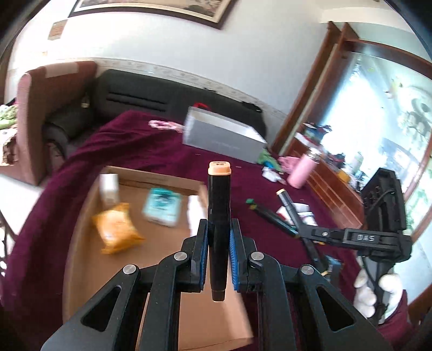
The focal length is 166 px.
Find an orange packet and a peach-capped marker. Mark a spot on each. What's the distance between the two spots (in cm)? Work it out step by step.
Orange packet: pixel (117, 229), depth: about 18.4 cm
Peach-capped marker: pixel (218, 216), depth: about 9.8 cm
Gap across the image: about 13.8 cm
Depth gap = 18.4 - 9.8 = 8.6 cm
Total distance = sqrt(gap across the image^2 + depth gap^2) = sqrt(13.8^2 + 8.6^2) = 16.3 cm
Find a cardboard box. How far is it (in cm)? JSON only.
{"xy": [89, 232], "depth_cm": 17.6}
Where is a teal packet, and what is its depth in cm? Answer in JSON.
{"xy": [162, 206], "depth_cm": 26.3}
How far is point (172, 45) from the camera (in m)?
1.152
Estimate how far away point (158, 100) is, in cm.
125.6
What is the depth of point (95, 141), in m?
0.337
